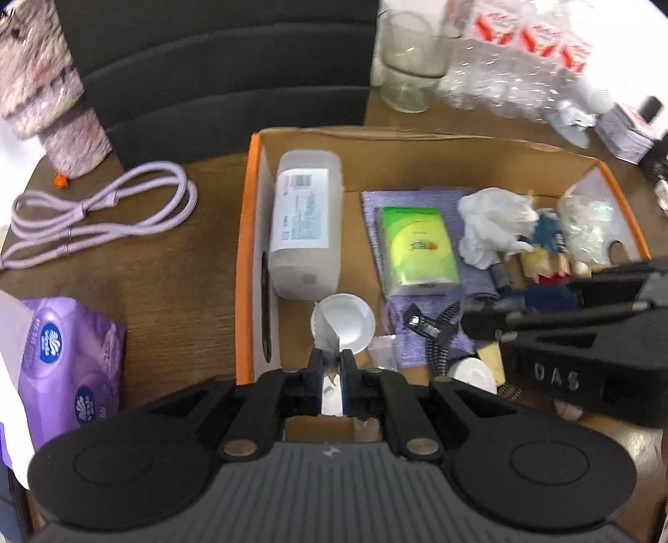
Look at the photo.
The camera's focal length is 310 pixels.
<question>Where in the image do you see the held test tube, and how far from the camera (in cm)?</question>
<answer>not in this picture</answer>
<question>Locate a frosted plastic bottle with one point.</question>
<answer>(305, 225)</answer>
<question>Camera distance of the small white paper cup?</question>
<answer>roughly 20.0 centimeters</answer>
<question>At which pixel can you see a wooden table, and how far away, in cm?</question>
<answer>(167, 267), 22.9 centimeters</answer>
